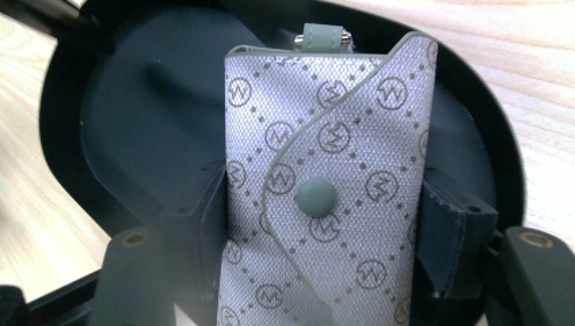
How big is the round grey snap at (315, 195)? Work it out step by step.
True size ≈ 1.1 cm
Edges: (315, 177), (315, 216)
Apparent size = 216 − 177 = 39 px
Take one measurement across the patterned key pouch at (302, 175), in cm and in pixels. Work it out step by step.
True size ≈ 5.3 cm
Edges: (228, 174), (420, 179)
Apparent size = √((420 − 228)² + (179 − 174)²) = 192 px
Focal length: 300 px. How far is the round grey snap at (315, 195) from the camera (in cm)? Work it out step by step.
Distance = focal length × true size / apparent size = 300 × 1.1 / 39 = 8.5 cm
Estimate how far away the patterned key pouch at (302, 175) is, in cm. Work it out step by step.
Distance = focal length × true size / apparent size = 300 × 5.3 / 192 = 8.3 cm
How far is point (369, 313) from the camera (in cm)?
8.3
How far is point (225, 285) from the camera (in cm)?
9.0
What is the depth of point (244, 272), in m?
0.086
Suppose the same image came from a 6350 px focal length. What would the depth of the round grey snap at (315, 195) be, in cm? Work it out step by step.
Distance = focal length × true size / apparent size = 6350 × 1.1 / 39 = 179.1 cm
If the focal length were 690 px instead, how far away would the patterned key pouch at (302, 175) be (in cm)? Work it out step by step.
Distance = focal length × true size / apparent size = 690 × 5.3 / 192 = 19.0 cm
